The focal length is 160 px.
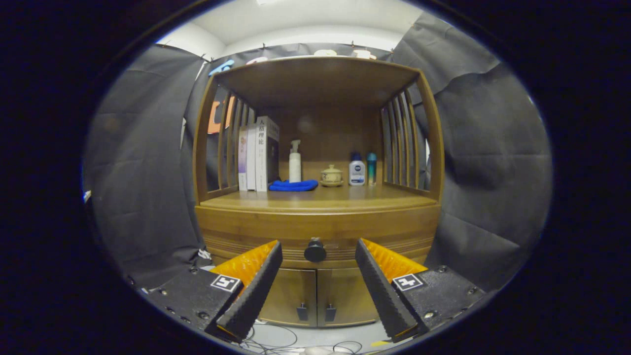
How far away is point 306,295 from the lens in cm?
27.5

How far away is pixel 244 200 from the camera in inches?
12.98

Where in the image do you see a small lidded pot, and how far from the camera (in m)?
(331, 175), 0.536 m

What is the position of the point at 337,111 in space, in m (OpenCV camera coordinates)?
(0.073, -0.318, 0.587)

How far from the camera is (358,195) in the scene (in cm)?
39.6

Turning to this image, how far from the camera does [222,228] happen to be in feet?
0.872

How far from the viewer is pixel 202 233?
26.6 centimetres

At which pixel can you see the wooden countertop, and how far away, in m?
[315,199], 0.354 m

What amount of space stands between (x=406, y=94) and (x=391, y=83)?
0.202ft

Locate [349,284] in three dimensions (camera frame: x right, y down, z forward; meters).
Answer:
(0.066, 0.263, 0.270)

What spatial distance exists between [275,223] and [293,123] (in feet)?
1.571

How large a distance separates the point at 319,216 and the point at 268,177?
284 millimetres

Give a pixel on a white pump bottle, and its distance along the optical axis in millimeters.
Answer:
(295,161), 566 millimeters

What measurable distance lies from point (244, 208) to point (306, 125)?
453mm

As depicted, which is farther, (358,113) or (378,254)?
(358,113)

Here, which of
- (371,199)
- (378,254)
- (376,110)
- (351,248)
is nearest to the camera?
(378,254)

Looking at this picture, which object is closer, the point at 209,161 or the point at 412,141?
the point at 412,141

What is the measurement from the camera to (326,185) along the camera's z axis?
55.3 centimetres

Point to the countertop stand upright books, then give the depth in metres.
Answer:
(259, 153), 0.451 metres

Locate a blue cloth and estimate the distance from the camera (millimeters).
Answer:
(294, 186), 472 millimeters

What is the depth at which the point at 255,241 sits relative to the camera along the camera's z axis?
0.268 metres

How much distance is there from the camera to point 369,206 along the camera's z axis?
11.21 inches

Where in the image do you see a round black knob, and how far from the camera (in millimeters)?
(315, 251), 229 millimeters
